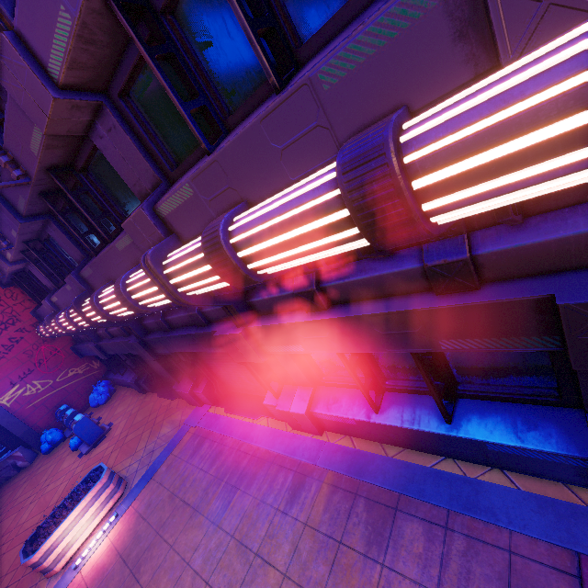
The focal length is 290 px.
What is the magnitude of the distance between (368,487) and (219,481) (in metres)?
3.62

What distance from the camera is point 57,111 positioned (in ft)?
12.6

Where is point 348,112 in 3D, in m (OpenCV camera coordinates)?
(0.42, -1.39, 2.26)

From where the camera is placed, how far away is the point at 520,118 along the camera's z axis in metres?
1.42

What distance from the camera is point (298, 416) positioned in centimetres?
614

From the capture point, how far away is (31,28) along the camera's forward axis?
327 centimetres

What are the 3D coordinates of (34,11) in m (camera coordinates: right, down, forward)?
(-2.74, -2.98, 3.10)

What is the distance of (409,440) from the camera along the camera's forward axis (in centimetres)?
484

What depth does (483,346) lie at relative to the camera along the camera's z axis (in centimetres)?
299

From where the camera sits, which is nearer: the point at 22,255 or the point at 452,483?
the point at 452,483

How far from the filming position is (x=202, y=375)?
948 centimetres

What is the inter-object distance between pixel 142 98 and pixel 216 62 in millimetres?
1454

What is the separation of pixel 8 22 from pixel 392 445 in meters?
7.90

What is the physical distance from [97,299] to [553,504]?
8429 millimetres

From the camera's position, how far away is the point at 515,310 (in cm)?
259

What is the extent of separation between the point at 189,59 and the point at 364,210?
2856 millimetres

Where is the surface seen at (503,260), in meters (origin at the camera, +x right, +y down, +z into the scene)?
(1.90, -0.30, 2.66)

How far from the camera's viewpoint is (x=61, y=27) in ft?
10.0

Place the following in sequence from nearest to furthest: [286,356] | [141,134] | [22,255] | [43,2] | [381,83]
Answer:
1. [381,83]
2. [43,2]
3. [141,134]
4. [286,356]
5. [22,255]

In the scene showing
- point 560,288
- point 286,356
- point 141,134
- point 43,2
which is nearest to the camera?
point 560,288

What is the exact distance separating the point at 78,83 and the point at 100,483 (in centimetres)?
898

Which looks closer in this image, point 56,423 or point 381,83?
point 381,83

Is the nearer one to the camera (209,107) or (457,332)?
(457,332)
